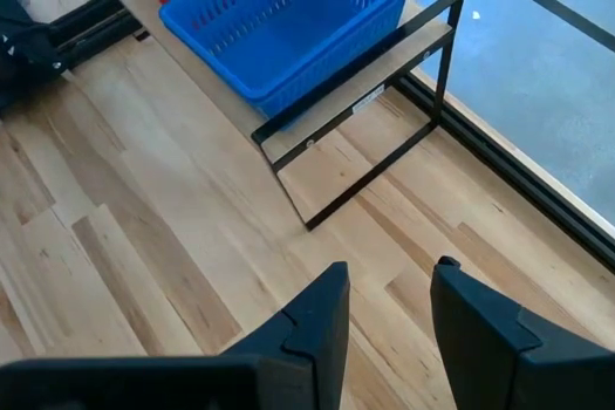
you're the gripper. is the blue basket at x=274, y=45 less than 6 inches from your fingertips? no
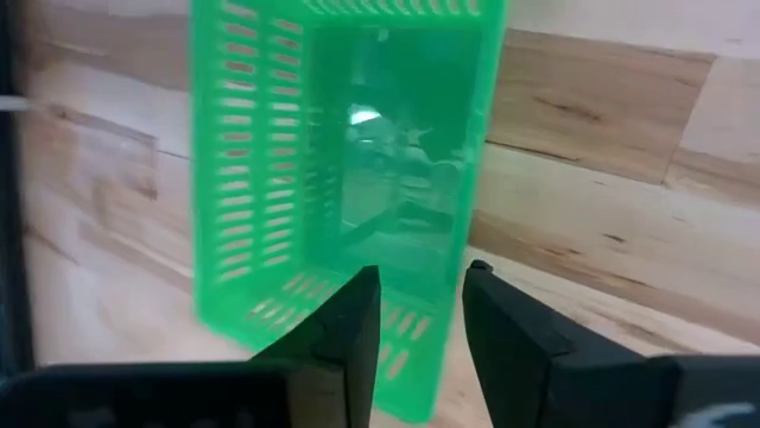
you're the gripper. is the green basket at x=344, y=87 less than 3.3 inches from your fingertips? no
